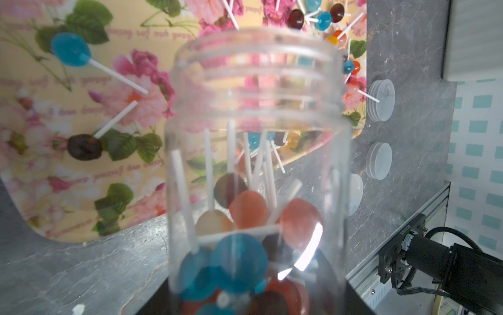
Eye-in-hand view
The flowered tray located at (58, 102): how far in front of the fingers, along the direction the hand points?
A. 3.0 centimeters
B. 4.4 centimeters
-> A.
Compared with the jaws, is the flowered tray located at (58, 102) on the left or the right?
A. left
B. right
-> A.
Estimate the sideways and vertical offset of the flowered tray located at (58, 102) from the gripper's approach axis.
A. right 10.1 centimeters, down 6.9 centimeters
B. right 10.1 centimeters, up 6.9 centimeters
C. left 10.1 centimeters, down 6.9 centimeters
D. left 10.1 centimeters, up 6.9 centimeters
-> D.
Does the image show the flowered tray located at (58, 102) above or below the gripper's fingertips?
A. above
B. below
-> A.
